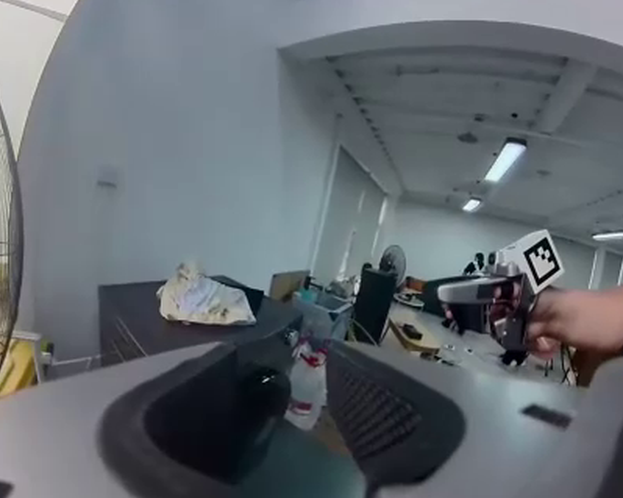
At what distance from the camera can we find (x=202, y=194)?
1172 millimetres

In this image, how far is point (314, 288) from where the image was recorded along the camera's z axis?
2.403 m

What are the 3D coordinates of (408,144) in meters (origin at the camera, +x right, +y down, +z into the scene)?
(1.493, -1.548, 3.272)

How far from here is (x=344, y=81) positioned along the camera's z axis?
2.042m

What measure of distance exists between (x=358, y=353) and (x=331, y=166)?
2.526 meters

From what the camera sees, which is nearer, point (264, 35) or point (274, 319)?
point (274, 319)

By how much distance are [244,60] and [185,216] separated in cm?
102.0

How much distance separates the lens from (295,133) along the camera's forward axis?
1771mm

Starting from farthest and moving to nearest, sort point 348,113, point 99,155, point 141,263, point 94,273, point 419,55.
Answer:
point 348,113 → point 419,55 → point 141,263 → point 94,273 → point 99,155

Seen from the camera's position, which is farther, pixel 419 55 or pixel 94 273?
pixel 419 55

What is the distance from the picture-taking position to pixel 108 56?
0.545m

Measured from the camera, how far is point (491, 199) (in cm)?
440.9

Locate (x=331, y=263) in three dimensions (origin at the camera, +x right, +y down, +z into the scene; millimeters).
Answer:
(317, 220, 3666)

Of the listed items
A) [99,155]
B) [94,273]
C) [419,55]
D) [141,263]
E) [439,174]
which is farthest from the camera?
[439,174]

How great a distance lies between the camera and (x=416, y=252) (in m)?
5.506

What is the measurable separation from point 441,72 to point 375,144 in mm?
1886

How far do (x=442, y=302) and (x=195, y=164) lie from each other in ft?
3.992

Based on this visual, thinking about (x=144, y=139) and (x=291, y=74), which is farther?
(x=291, y=74)

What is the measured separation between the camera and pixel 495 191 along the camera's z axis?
400.9 cm

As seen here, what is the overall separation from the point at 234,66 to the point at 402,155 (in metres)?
3.372

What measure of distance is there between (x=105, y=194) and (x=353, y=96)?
2518mm

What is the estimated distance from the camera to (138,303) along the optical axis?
0.613m

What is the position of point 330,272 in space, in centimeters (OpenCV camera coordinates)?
(29.7, 37.0, 371.1)
